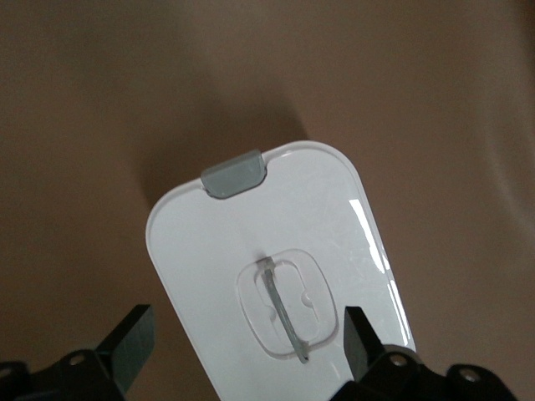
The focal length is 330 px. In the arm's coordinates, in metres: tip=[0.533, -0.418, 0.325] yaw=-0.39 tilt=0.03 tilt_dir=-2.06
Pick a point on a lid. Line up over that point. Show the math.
Lid: pixel (264, 246)
Where the gripper would land: (260, 244)
Gap right in the picture: about 0.004 m
Gap up in the picture: about -0.002 m
Picture right, in the arm's axes = (cos(yaw), sin(yaw)) = (cos(-0.39), sin(-0.39)) = (0.925, -0.380)
Picture up, in the arm's axes = (-sin(yaw), cos(yaw)) = (0.380, 0.925)
Move = gap right * picture right + gap up * picture up = 0.004 * (0.925, -0.380) + (-0.002) * (0.380, 0.925) = (0.003, -0.003) m
New position = tip + move = (0.533, -0.418) + (0.003, -0.003) = (0.536, -0.421) m
Distance to move = sqrt(0.003^2 + (-0.003)^2) = 0.004 m
Lined up before the move (within 0.02 m)? 0.004 < 0.02, so yes
